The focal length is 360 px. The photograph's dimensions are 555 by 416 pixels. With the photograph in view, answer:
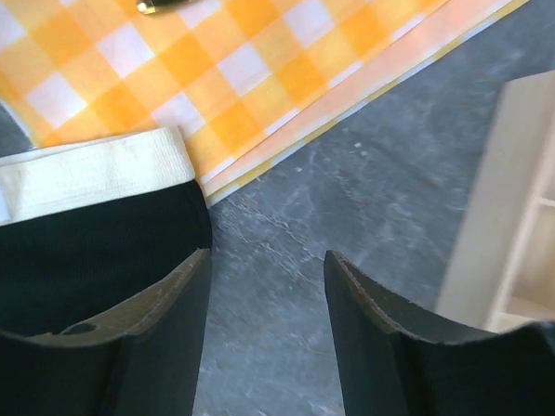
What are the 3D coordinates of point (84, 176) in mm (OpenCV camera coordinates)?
(-121, -19, 224)

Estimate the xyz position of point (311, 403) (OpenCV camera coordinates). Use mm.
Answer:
(27, 153, 283)

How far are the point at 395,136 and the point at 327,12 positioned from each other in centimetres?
9.4

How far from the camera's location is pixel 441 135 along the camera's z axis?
261mm

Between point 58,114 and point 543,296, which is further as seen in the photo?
point 543,296

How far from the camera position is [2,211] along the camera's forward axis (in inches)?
8.84

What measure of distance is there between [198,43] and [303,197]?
120mm

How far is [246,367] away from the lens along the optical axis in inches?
10.64

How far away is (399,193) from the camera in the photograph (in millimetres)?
264

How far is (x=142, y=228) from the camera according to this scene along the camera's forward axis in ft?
0.754

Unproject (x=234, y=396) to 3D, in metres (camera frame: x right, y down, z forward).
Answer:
(-0.032, 0.143, 0.273)

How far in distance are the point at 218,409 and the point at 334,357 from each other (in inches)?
3.80

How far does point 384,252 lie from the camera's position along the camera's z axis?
0.886 ft

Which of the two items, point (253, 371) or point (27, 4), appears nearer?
point (27, 4)

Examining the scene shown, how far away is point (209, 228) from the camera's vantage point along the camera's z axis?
9.43 inches

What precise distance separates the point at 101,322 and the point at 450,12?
27.5cm

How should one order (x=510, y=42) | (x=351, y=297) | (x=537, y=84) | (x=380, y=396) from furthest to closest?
(x=510, y=42) > (x=537, y=84) > (x=351, y=297) > (x=380, y=396)

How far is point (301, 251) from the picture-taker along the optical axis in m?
0.261

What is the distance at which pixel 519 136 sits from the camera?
0.239m

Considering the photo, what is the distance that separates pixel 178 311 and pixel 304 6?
0.210 m

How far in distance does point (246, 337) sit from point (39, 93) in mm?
210

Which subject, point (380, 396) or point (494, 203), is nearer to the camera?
point (380, 396)

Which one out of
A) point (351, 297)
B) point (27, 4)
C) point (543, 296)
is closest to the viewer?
point (351, 297)
